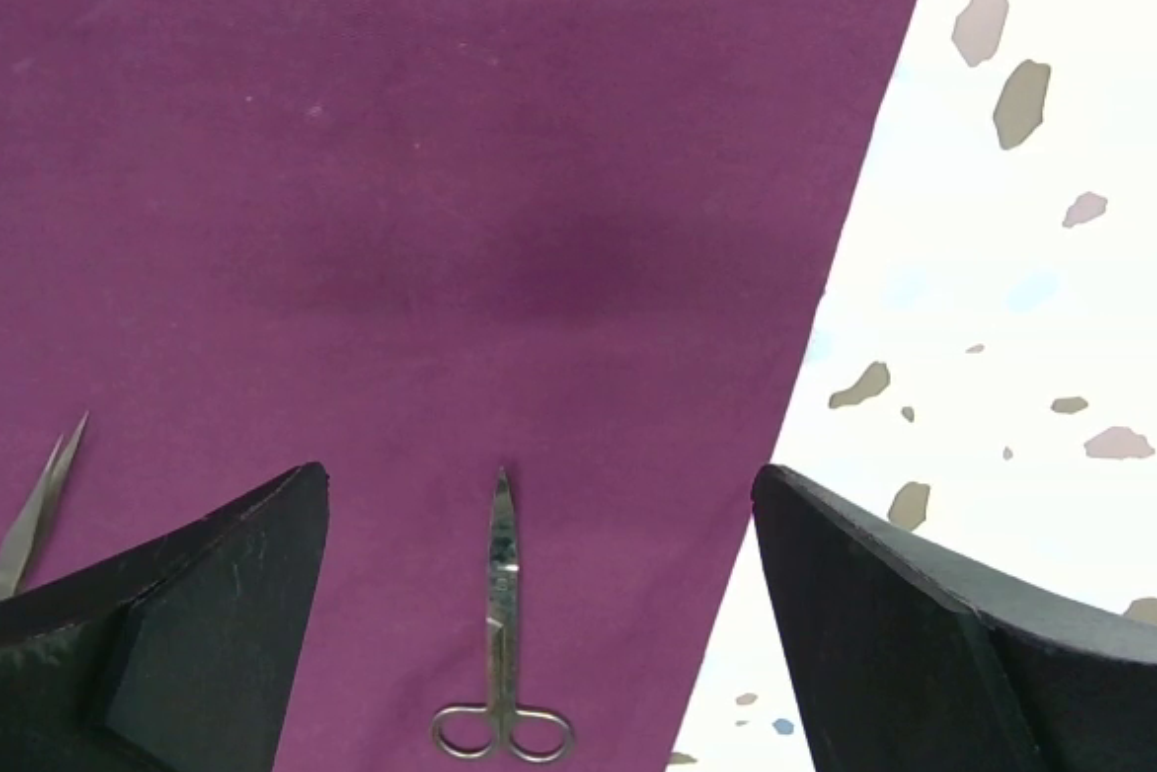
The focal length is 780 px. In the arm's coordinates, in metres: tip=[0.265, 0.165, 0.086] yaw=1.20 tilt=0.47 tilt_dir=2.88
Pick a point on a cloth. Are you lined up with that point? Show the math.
Cloth: pixel (409, 196)
Going straight down, the gripper lands at: (557, 346)
Error right in the picture: about -0.039 m
Error up in the picture: about 0.042 m
Picture right, in the arm's axes = (cos(yaw), sin(yaw)) = (cos(1.20), sin(1.20)) = (0.362, 0.932)
Picture up, in the arm's axes = (-sin(yaw), cos(yaw)) = (-0.932, 0.362)
Move = error right * picture right + error up * picture up = -0.039 * (0.362, 0.932) + 0.042 * (-0.932, 0.362) = (-0.053, -0.021) m
Goal = tip + move = (0.265, 0.165) + (-0.053, -0.021) = (0.212, 0.144) m
Length of the move = sqrt((-0.053)^2 + (-0.021)^2) = 0.057 m
Lined up (within 0.02 m)? 0.057 >= 0.02, so no
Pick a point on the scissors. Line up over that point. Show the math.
Scissors: pixel (502, 715)
Going straight down, the gripper lands at: (557, 346)
Error right in the picture: about -0.020 m
Error up in the picture: about -0.148 m
Picture right, in the arm's axes = (cos(yaw), sin(yaw)) = (cos(1.20), sin(1.20)) = (0.362, 0.932)
Picture up, in the arm's axes = (-sin(yaw), cos(yaw)) = (-0.932, 0.362)
Move = error right * picture right + error up * picture up = -0.020 * (0.362, 0.932) + (-0.148) * (-0.932, 0.362) = (0.131, -0.072) m
Goal = tip + move = (0.265, 0.165) + (0.131, -0.072) = (0.396, 0.093) m
Length of the move = sqrt(0.131^2 + (-0.072)^2) = 0.149 m
Lined up already (within 0.02 m)? 0.149 >= 0.02, so no
